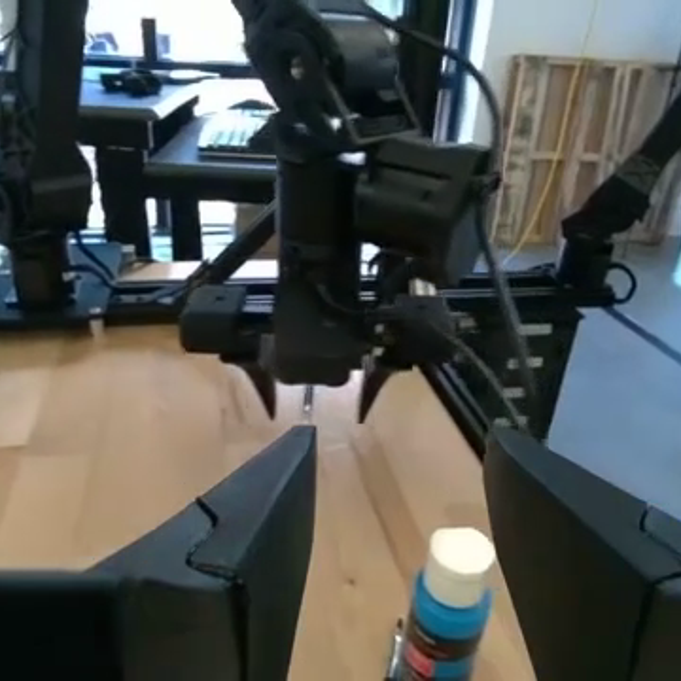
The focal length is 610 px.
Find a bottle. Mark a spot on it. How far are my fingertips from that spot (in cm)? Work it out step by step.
Where the fingertips would meet: pixel (399, 453), depth: about 11.0 cm
Bottle: pixel (453, 596), depth: about 25.0 cm
Forward = object depth - fingertip depth = 25.0 - 11.0 = 14.0 cm
Right of the fingertips: about 3.5 cm
Down from the fingertips: about 8.4 cm
Total distance = sqrt(forward^2 + right^2 + down^2) = sqrt(14.0^2 + 3.5^2 + 8.4^2) = 16.7 cm
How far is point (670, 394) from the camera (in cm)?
223.9
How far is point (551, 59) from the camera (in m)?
3.211
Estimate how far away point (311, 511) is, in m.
0.095
